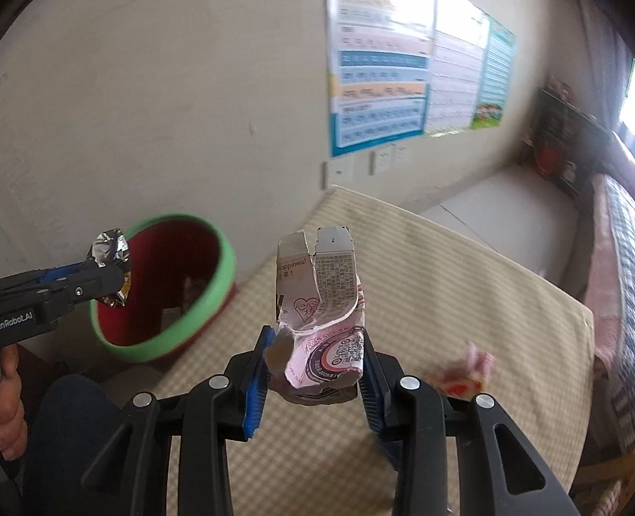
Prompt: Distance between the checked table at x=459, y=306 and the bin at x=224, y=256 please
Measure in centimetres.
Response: approximately 30.1 cm

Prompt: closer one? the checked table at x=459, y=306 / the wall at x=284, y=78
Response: the checked table

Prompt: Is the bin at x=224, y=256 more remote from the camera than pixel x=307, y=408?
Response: yes

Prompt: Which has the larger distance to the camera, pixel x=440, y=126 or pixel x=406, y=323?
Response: pixel x=440, y=126

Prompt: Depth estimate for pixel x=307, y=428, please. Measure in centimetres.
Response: approximately 20.5 cm

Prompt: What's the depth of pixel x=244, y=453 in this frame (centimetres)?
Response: approximately 18.6 cm

